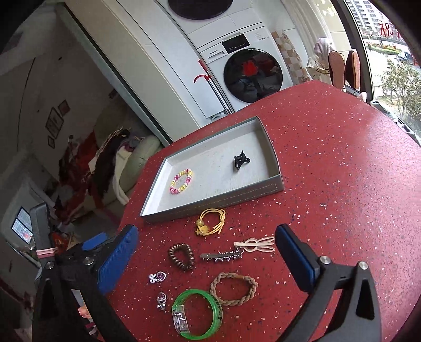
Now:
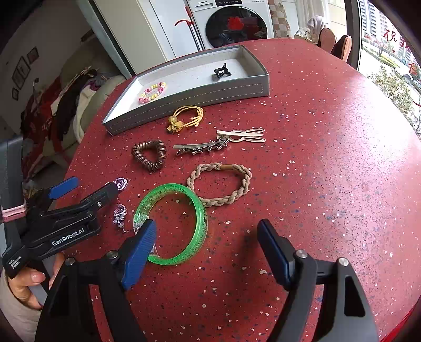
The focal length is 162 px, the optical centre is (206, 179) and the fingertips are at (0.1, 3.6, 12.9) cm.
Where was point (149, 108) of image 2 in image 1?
[178, 210]
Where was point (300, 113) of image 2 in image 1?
[312, 209]
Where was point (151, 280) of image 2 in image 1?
out of view
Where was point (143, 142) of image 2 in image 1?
[176, 243]
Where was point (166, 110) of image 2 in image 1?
[193, 211]
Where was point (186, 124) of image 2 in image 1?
[210, 232]
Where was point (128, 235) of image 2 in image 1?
[168, 316]
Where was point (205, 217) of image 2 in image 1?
[220, 315]
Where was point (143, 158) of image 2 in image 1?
[178, 260]
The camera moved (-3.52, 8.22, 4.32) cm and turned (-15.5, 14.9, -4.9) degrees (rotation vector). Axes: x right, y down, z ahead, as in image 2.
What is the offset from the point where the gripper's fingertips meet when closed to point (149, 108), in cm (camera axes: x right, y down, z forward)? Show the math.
In image 1: (178, 210)
Lens distortion: too large to triangulate
Depth by eye ≈ 22.2 cm
Right of the camera ≈ -8.8 cm
Down from the camera ≈ -11.0 cm
From the fingertips = (right, down, depth) - fingertips = (-8.8, -11.0, 22.2) - (0.1, 3.6, 12.9) = (-8.9, -14.6, 9.3) cm
Is that point where the fingertips would close? no
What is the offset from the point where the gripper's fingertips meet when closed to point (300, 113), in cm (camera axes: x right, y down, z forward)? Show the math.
In image 1: (312, 209)
Lens distortion: too large to triangulate
Depth by eye ≈ 17.2 cm
Right of the camera ≈ 12.3 cm
Down from the camera ≈ -8.7 cm
From the fingertips = (right, down, depth) - fingertips = (12.3, -8.7, 17.2) - (0.1, 3.6, 12.9) = (12.2, -12.3, 4.3) cm
Is that point where the fingertips would close? no
